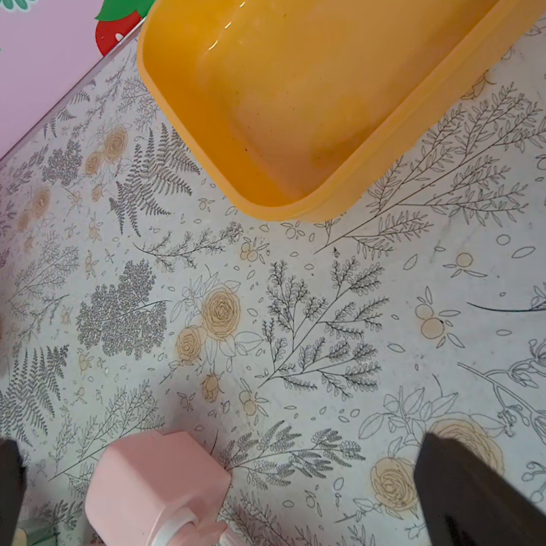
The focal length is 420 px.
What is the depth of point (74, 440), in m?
0.416
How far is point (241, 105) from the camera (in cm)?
37.4
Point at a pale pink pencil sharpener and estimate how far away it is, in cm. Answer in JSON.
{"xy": [159, 483], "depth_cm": 26.5}
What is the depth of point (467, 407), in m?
0.233
